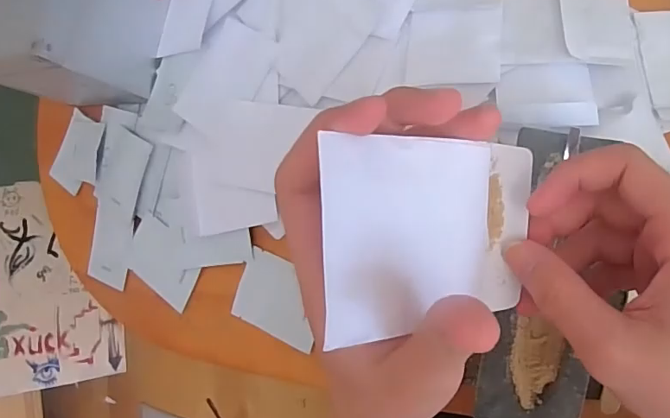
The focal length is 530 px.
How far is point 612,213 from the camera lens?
0.617 feet

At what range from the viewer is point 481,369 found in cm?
26.7

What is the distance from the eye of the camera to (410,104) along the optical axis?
0.174 metres

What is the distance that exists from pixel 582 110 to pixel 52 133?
1.735 ft

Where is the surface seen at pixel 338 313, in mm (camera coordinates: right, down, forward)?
(1, 31, 156)

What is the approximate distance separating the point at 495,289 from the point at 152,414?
1.268 meters

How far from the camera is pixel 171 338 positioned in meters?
0.451

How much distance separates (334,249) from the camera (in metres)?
0.155

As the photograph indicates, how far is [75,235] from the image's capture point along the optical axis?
516mm

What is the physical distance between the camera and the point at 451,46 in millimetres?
352

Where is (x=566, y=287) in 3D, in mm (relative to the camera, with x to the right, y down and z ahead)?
(81, 27, 173)

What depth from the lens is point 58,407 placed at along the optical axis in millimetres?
1407

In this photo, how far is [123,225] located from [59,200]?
0.118m

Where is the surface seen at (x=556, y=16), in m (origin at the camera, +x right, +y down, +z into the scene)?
(0.149, -0.142, 0.338)

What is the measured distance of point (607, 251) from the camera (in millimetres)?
199

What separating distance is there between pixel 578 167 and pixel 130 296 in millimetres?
423
